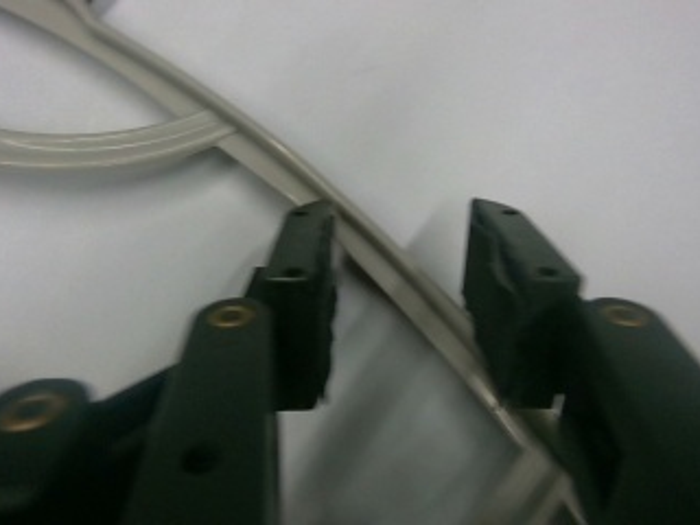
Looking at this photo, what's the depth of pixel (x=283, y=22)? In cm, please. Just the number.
14.3
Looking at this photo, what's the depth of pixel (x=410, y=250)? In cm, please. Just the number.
12.8
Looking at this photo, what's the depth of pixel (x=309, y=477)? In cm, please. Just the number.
11.8
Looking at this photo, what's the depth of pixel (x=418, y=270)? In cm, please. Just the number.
11.8
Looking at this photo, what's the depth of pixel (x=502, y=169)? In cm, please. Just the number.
14.0
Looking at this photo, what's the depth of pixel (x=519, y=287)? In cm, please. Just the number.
8.1
